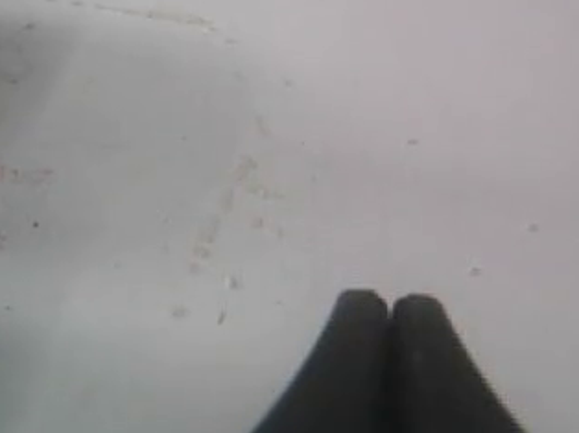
Prompt: Is the surface at 454,161 further back in the scene than the surface at 131,325? Return a boolean.
Response: True

Prompt: Is the surface at 41,13 less than 30 centimetres away from where the picture was taken? Return a boolean.
Response: False

Prompt: Who is nearer to the camera, the surface at 508,264 or the surface at 310,46?
Response: surface at 508,264

Prompt: In this picture, how far from the camera is the surface at 174,247, in centimeters? Number only.
Response: 34

Prompt: depth of the surface at 421,161
(Unit: centimeters) Number only.
Response: 39

Prompt: Judging from the image, how far is the surface at 131,325 from the surface at 421,161, in centimeters? Number only.
Response: 14

